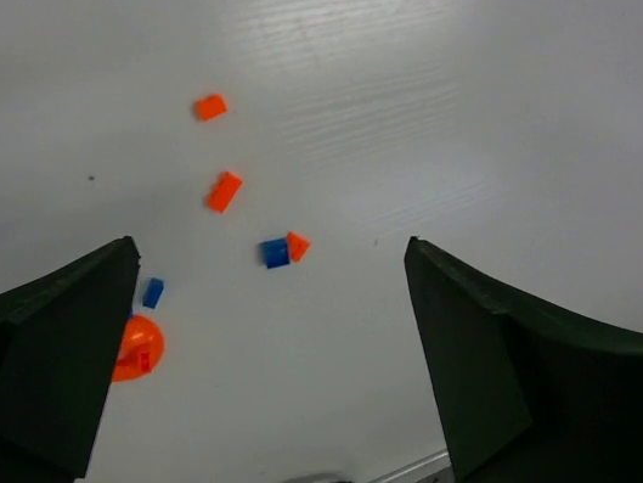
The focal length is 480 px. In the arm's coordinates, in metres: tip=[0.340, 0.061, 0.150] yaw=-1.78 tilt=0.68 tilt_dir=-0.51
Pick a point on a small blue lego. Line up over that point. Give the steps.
Small blue lego: at (156, 285)
Going straight down, the gripper lands at: (221, 170)
Error right in the image ≈ -0.042 m
Error up in the image ≈ -0.067 m
Image right, in the arm's axes = (cos(yaw), sin(yaw)) = (cos(-1.78), sin(-1.78)) = (-0.208, -0.978)
Image up, in the arm's axes = (-sin(yaw), cos(yaw)) = (0.978, -0.208)
Move = error right · image right + error up · image up = -0.042 · (-0.208, -0.978) + (-0.067) · (0.978, -0.208) = (-0.057, 0.055) m
Target = tip + move = (0.340, 0.061) + (-0.057, 0.055) = (0.283, 0.116) m
Distance to move = √((-0.057)² + 0.055²) = 0.079 m
Lined up before the move (within 0.02 m)? 0.079 ≥ 0.02, so no
